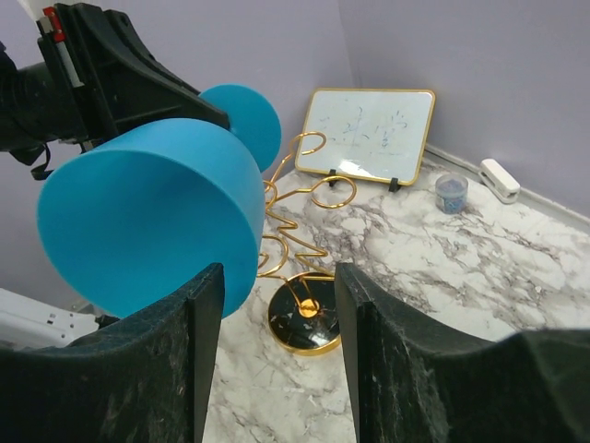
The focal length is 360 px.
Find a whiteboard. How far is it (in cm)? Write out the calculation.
Position in the image: (375, 128)
Opposite edges: (305, 122), (425, 138)
Apparent size = √((425 - 305)² + (138 - 122)²) = 121 px
Physical size ≈ 29.2 cm
Depth = focal length · physical size / apparent size = 360 · 29.2 / 121 = 86.9 cm
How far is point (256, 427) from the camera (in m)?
0.539
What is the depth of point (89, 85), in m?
0.244
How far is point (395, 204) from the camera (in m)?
0.766
